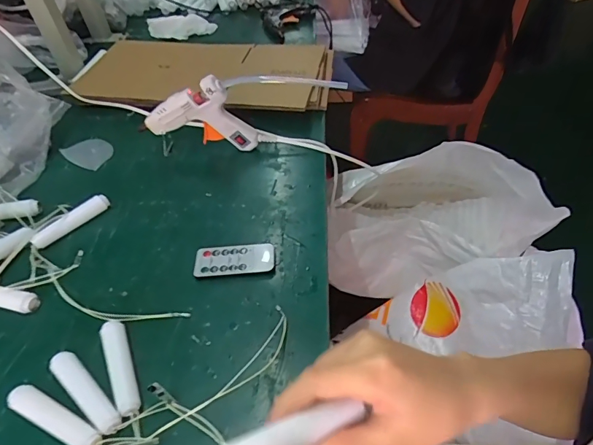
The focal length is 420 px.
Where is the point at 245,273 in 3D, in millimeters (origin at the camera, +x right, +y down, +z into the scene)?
(-53, 54, 445)

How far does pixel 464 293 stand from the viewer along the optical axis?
0.623 m

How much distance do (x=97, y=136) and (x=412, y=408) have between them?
0.620 meters

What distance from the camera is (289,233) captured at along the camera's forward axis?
1.591 feet

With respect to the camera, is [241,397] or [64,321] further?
[64,321]

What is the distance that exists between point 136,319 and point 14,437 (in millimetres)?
124

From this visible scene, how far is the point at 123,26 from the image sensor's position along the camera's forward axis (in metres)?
0.982

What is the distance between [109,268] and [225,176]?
0.186 meters

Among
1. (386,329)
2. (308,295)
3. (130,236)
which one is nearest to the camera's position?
(308,295)

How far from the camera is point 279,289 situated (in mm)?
429

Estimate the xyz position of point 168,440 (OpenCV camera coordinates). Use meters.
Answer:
(-0.102, 0.175, 0.341)

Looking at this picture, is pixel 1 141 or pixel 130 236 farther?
pixel 1 141

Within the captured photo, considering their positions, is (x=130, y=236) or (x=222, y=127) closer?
(x=130, y=236)

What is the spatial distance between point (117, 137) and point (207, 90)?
204mm

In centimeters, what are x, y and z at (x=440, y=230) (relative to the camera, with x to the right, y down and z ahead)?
(24.0, 1.4, 67.5)

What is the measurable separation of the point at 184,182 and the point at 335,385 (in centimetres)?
41.2

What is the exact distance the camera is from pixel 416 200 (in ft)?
3.317

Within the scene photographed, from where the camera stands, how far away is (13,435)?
354mm

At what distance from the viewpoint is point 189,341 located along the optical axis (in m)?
0.401

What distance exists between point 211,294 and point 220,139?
0.816ft

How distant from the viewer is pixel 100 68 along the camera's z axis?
28.87 inches

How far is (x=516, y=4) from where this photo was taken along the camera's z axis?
3.624 ft

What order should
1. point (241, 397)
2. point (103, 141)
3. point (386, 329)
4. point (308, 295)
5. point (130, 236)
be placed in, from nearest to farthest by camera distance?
point (241, 397) < point (308, 295) < point (130, 236) < point (103, 141) < point (386, 329)
